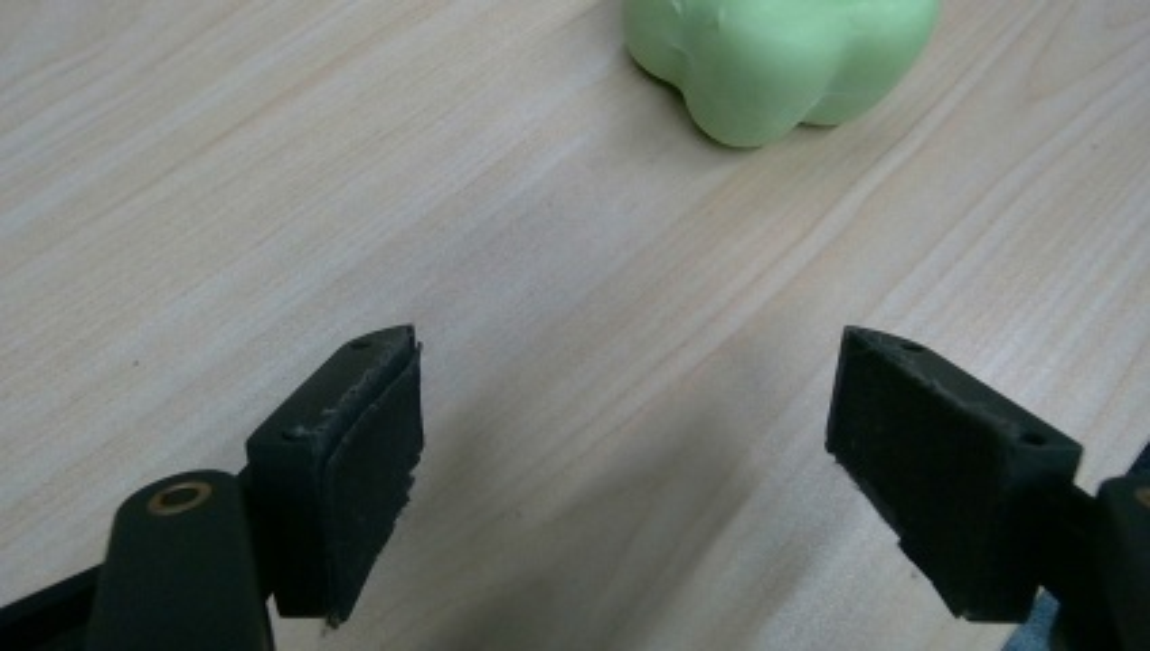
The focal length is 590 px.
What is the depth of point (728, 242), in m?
0.135
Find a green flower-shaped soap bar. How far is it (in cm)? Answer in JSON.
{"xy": [777, 63], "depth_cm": 11.4}
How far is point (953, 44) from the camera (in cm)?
15.7
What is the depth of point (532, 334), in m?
0.126
